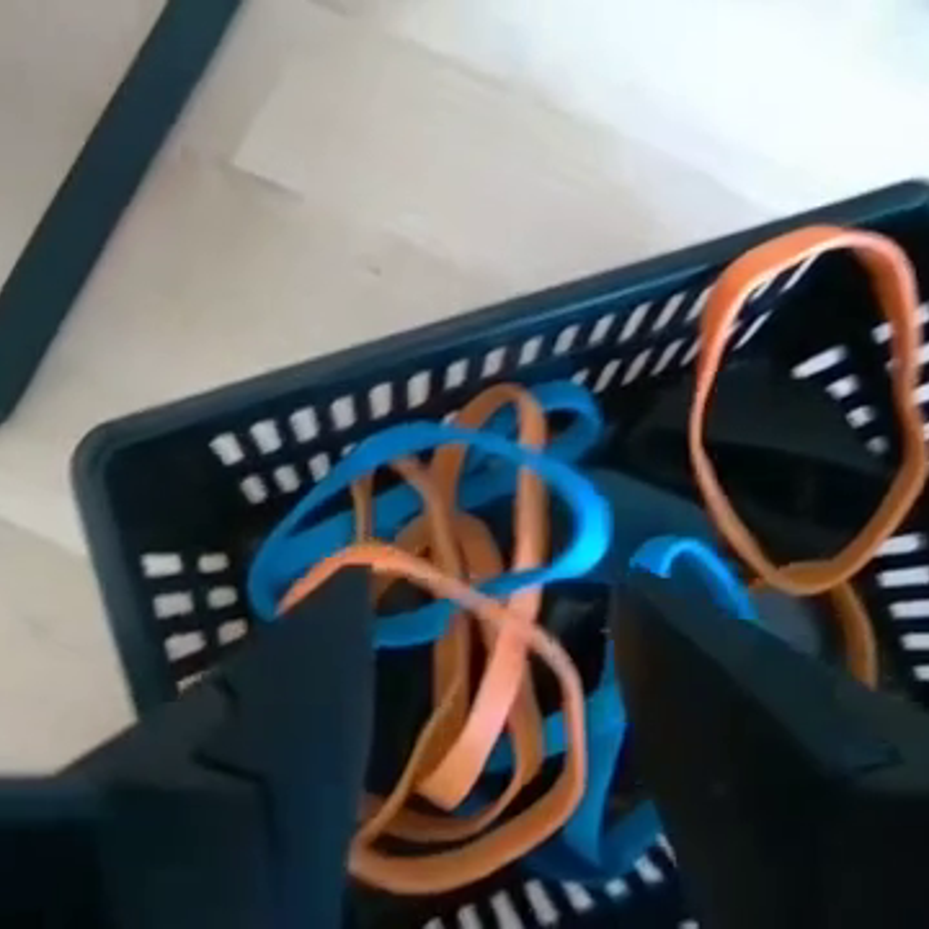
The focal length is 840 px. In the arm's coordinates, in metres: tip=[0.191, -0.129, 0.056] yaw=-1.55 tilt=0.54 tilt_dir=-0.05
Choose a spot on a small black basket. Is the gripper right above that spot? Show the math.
Small black basket: at (210, 527)
Spot straight below the gripper: (476, 605)
Offset right in the image ≈ -0.050 m
Offset up in the image ≈ 0.015 m
Image right, in the arm's axes = (cos(yaw), sin(yaw)) = (cos(-1.55), sin(-1.55)) = (0.021, -1.000)
Image up, in the arm's axes = (-sin(yaw), cos(yaw)) = (1.000, 0.021)
Move = offset right · image right + offset up · image up = -0.050 · (0.021, -1.000) + 0.015 · (1.000, 0.021) = (0.014, 0.050) m
New position = tip + move = (0.191, -0.129) + (0.014, 0.050) = (0.205, -0.079) m
Distance to move = √(0.014² + 0.050²) = 0.052 m
Lined up (within 0.02 m)? 0.052 ≥ 0.02, so no
